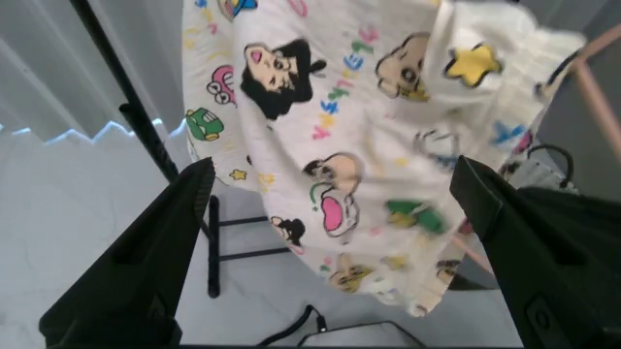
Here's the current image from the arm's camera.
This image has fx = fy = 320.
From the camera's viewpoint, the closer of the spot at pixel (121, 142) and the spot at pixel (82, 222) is the spot at pixel (82, 222).
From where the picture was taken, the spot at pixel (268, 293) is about 110 centimetres away.
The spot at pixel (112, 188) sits 128 centimetres from the camera.
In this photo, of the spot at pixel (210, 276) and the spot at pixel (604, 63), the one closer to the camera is the spot at pixel (210, 276).
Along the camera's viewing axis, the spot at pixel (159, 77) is 125 centimetres out.
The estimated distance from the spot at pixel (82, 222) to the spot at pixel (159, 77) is 63 centimetres.
